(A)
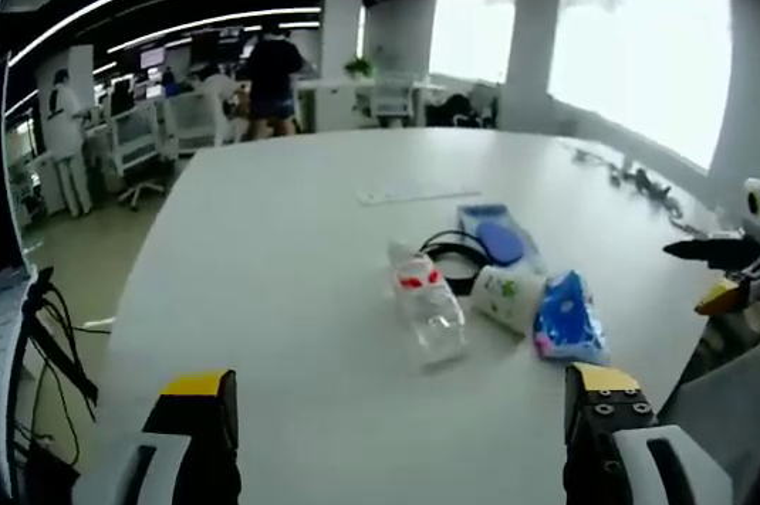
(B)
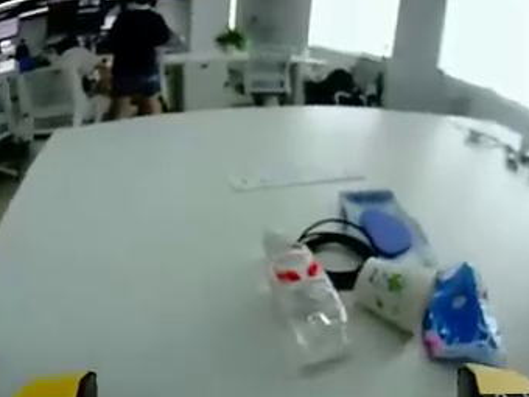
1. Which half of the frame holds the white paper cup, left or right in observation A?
right
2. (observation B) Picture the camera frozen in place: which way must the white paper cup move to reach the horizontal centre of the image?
left
